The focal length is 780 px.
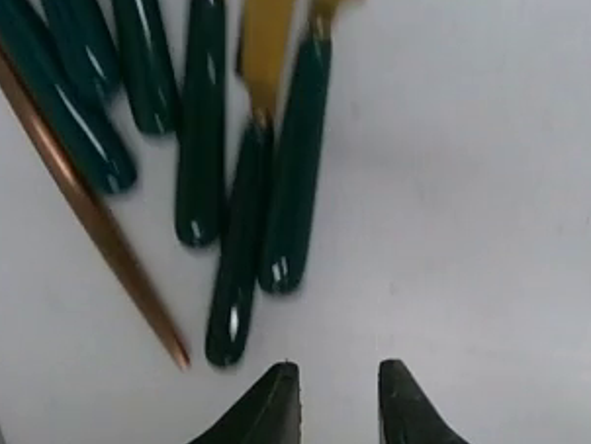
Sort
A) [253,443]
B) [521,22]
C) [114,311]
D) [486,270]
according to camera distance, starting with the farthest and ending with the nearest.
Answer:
[114,311] → [486,270] → [521,22] → [253,443]

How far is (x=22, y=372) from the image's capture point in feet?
0.903

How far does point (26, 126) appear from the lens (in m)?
0.247

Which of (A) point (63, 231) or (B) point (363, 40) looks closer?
(B) point (363, 40)

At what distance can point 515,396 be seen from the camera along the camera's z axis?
25.2cm

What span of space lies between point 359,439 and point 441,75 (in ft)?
0.412

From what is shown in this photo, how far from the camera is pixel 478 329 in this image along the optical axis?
247 millimetres

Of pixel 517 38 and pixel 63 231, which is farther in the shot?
pixel 63 231

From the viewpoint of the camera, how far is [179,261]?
25.6cm

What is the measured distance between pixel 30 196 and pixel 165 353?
6.7 centimetres

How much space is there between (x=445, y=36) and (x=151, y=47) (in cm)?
8.5

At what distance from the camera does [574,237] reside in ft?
0.770

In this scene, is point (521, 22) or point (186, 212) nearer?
point (521, 22)

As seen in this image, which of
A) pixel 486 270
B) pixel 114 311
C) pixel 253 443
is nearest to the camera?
pixel 253 443

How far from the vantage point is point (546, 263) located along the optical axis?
23.8 centimetres

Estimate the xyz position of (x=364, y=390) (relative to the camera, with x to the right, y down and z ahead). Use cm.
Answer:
(2.4, 5.7, 25.9)

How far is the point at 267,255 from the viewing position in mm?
245

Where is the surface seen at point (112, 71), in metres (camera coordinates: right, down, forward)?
(-0.053, -0.044, 0.236)

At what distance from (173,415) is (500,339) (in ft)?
0.381

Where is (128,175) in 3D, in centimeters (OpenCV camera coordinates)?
(-5.1, -1.4, 24.6)

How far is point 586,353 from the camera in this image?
0.244 m

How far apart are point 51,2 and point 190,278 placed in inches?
3.61
